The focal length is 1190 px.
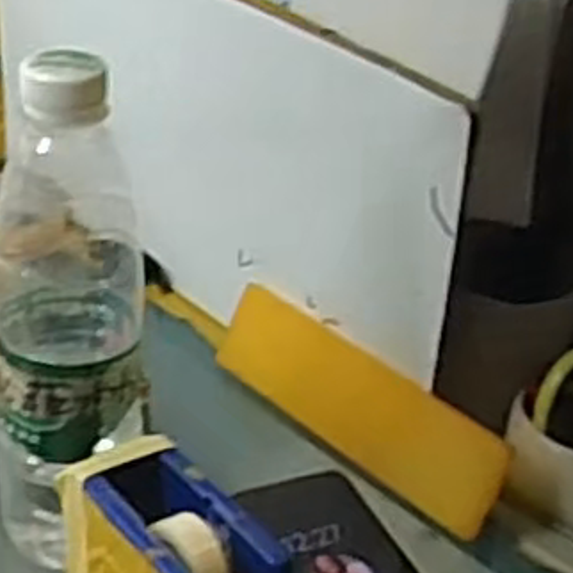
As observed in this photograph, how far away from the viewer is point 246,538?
0.44 meters

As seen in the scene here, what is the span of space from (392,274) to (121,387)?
0.17m

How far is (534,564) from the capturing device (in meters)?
0.59

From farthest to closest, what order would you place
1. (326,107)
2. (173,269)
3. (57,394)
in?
(173,269) → (326,107) → (57,394)

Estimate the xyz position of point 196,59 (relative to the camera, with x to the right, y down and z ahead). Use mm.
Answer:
(-50, -127, 664)

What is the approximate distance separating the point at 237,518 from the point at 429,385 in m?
0.18

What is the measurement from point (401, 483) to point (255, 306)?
13.7 cm

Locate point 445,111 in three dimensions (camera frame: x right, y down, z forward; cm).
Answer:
(7.0, -7.7, 52.8)

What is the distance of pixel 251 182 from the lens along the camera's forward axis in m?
0.66

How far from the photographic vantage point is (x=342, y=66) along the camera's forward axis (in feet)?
1.86

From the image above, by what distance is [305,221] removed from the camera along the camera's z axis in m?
0.64

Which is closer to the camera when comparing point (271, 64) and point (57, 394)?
point (57, 394)

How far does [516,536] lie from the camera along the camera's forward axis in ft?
1.95

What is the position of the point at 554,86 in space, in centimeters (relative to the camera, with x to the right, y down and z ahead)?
(14.3, -10.7, 64.5)

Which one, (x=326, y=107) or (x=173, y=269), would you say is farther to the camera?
(x=173, y=269)

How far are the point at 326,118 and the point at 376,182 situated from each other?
43 mm

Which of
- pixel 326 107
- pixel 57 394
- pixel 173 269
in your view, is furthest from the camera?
pixel 173 269

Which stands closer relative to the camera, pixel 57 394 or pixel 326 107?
pixel 57 394

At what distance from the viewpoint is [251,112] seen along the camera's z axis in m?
0.64

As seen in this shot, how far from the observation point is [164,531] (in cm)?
43.5

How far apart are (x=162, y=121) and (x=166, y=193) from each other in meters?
0.05

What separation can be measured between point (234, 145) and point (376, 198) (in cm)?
11.8

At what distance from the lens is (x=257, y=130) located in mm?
645
